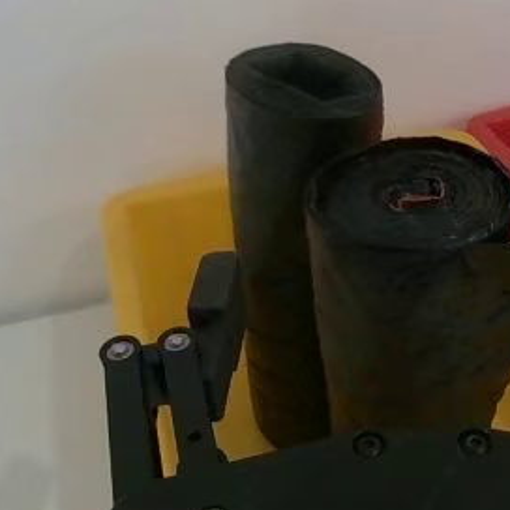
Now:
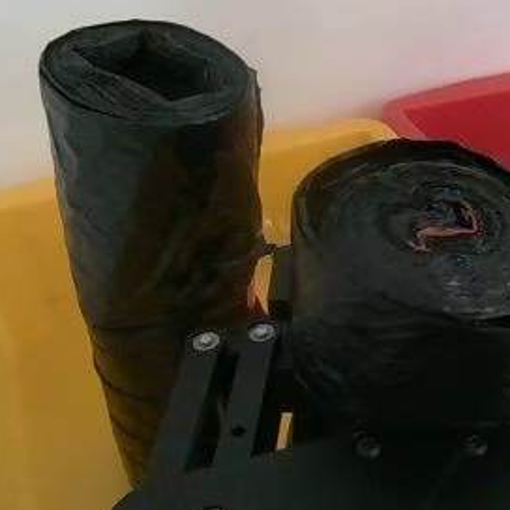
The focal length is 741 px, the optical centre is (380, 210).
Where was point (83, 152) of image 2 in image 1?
[259, 138]
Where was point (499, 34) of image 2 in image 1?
out of view
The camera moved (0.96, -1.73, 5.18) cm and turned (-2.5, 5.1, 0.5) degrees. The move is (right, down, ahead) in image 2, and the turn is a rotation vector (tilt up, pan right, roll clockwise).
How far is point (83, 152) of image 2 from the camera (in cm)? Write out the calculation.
Match in image 1: (259, 138)
Lens distortion: small
Without the rotation = (259, 138) rotated by (2.5, -5.1, -0.5) degrees = (188, 105)
Disparity in x = 188 − 83 = 105 px
Pixels from centre = 188 − 380 = -192 px
Depth = (focal length × move right − pixels from centre × move ahead) ÷ disparity = (741 × 0.96 − (-192) × 5.18) ÷ 105 = (711.36 − (-994.56)) ÷ 105 = 1705.92 ÷ 105 = 16.2 cm
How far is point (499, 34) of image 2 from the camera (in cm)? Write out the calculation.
Match in image 1: out of view, so can't triangulate
Depth ≈ 35.6 cm
